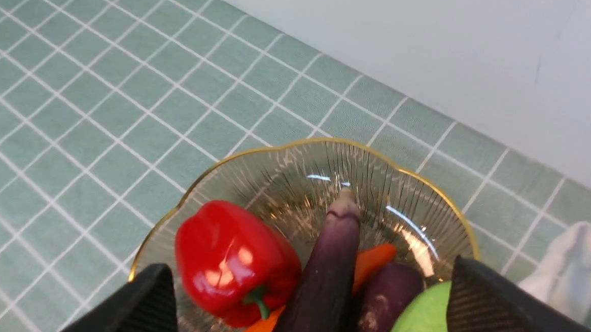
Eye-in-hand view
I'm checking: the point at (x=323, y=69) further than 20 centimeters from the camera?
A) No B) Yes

B)

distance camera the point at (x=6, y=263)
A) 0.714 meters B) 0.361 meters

B)

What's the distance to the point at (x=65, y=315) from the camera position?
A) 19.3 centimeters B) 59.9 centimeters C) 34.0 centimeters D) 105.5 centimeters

C)

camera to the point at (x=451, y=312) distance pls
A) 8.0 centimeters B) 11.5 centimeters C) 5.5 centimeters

B)

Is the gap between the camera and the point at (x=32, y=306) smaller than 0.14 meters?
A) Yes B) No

B)

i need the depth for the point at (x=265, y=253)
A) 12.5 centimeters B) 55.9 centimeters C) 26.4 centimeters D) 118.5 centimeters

C)

